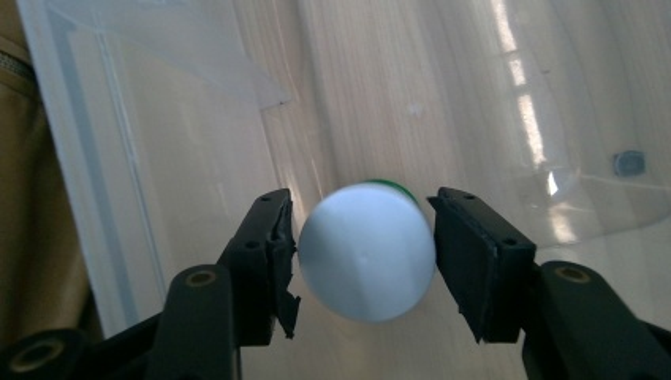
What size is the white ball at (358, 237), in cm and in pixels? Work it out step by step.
Actual span ≈ 3.3 cm
Edge pixels: (336, 192), (398, 315)
Span in the image = sqrt((398 - 336)^2 + (315 - 192)^2) = 138 px
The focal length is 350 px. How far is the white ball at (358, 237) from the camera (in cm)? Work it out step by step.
Depth = focal length * actual span / span in the image = 350 * 3.3 / 138 = 8.4 cm
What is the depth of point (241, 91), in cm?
16.2
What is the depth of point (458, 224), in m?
0.082
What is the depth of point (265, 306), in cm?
7.2
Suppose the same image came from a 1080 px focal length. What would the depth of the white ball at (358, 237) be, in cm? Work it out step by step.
Depth = focal length * actual span / span in the image = 1080 * 3.3 / 138 = 25.8 cm
